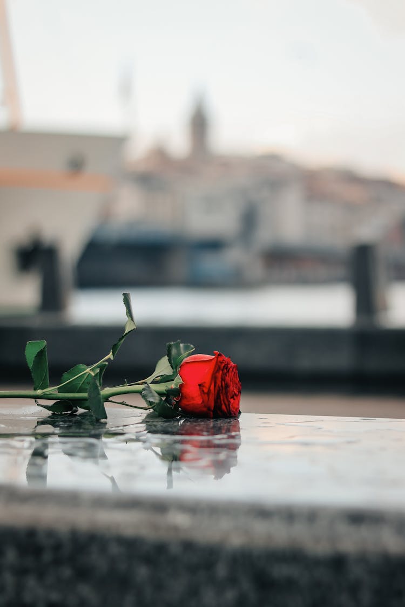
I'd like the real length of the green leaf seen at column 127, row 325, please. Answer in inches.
Approx. 2.2 inches.
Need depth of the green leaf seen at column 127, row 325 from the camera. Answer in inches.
Approx. 39.5 inches.
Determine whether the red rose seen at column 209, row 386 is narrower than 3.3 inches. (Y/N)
Y.
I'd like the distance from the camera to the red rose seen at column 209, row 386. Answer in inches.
Approx. 39.0 inches.
